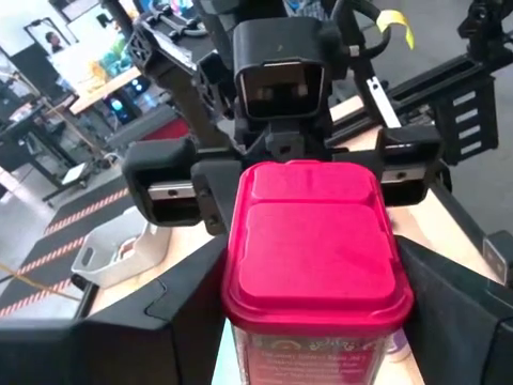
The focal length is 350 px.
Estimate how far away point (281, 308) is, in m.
0.079
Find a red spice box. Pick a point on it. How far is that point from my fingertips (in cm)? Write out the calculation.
Where the fingertips would meet: pixel (308, 256), depth ≈ 11.0 cm
Red spice box: pixel (317, 295), depth ≈ 7.8 cm
Ahead = object depth − fingertip depth = 7.8 − 11.0 = -3.2 cm
Right of the fingertips ≈ -0.1 cm
Down from the fingertips ≈ 0.3 cm
Total distance = √(ahead² + right² + down²) = √((-3.2)² + (-0.1)² + 0.3²) = 3.2 cm
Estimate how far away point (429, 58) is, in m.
2.510
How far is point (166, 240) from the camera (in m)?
0.774
